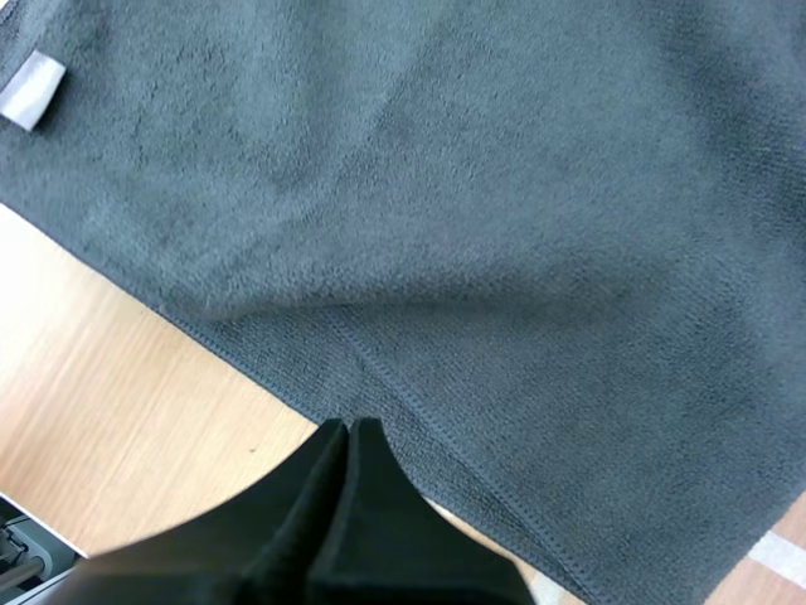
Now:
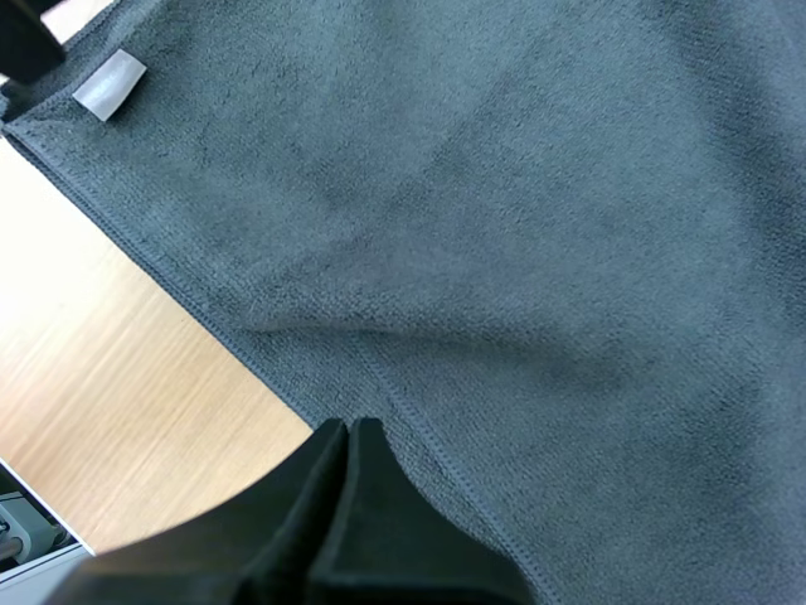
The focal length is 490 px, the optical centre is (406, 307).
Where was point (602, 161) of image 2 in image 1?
[548, 102]
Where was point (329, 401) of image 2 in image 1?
[298, 374]
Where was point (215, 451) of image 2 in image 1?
[191, 442]
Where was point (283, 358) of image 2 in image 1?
[247, 337]
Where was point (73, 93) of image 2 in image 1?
out of view
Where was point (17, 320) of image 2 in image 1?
out of view
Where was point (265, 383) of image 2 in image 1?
[231, 368]
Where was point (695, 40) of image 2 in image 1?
out of view
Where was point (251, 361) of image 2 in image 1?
[215, 347]
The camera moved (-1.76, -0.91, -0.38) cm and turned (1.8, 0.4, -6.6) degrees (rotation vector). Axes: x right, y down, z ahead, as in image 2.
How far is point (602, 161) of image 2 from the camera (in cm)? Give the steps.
Match in image 1: (548, 102)
Lens distortion: small
Without the rotation = (548, 102) rotated by (-1.8, -0.4, 6.6) degrees = (564, 137)
Disparity in x = 564 - 602 = -38 px
Pixels from centre = 564 - 406 = 158 px
Depth = (focal length * move right - pixels from centre * move ahead) / disparity = (490 * (-1.76) - 158 * (-0.38)) / (-38) = (-862.4 - (-60.04)) / (-38) = -802.36 / (-38) = 21.1 cm
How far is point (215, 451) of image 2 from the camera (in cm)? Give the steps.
Match in image 1: (191, 442)
Lens distortion: small
Without the rotation = (191, 442) rotated by (-1.8, -0.4, 6.6) degrees = (170, 433)
Disparity in x = 170 - 215 = -45 px
Pixels from centre = 170 - 406 = -236 px
Depth = (focal length * move right - pixels from centre * move ahead) / disparity = (490 * (-1.76) - (-236) * (-0.38)) / (-45) = (-862.4 - 89.68) / (-45) = -952.08 / (-45) = 21.2 cm
